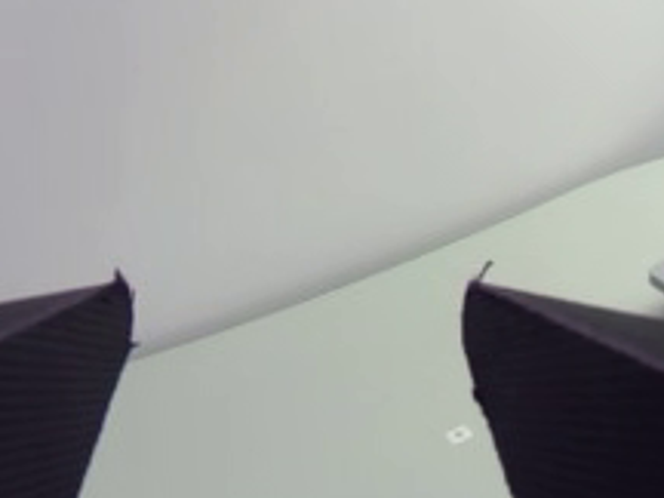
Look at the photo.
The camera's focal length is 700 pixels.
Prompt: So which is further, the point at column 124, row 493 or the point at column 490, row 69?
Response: point at column 490, row 69

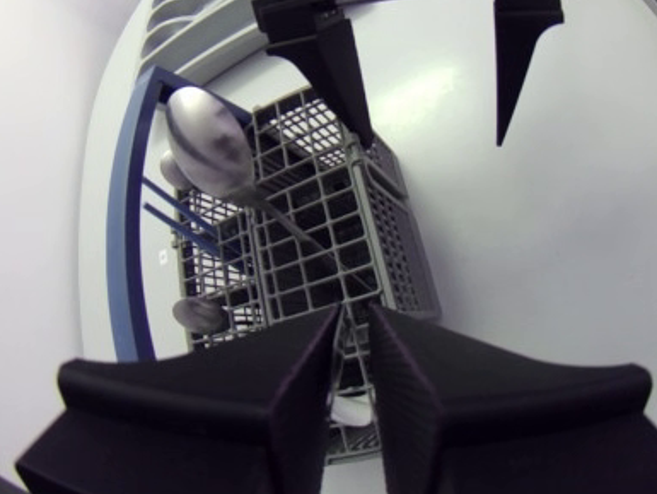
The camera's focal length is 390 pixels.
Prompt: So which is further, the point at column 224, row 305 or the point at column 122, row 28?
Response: point at column 122, row 28

